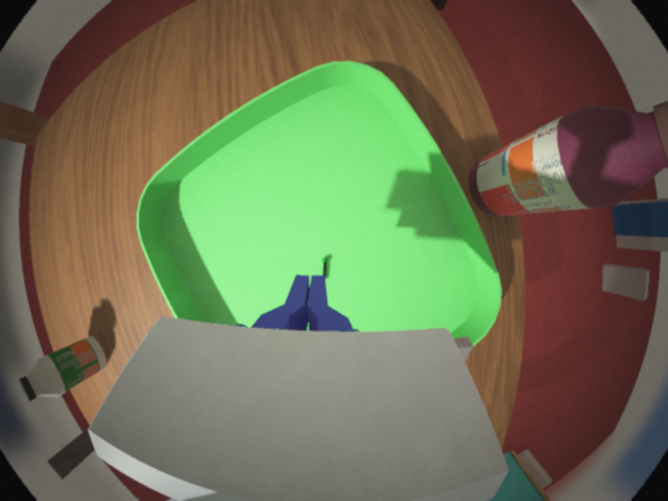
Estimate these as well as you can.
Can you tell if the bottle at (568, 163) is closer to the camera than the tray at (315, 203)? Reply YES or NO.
YES

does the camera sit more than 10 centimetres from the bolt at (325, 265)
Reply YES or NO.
YES

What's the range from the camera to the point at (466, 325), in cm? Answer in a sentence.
The point at (466, 325) lies at roughly 18.6 centimetres from the camera.

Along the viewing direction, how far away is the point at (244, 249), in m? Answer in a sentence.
The distance from the camera to the point at (244, 249) is 0.193 metres.

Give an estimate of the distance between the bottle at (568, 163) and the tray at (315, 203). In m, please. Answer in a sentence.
The direct distance between the bottle at (568, 163) and the tray at (315, 203) works out to 0.175 metres.

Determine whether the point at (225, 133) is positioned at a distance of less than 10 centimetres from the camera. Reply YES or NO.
NO

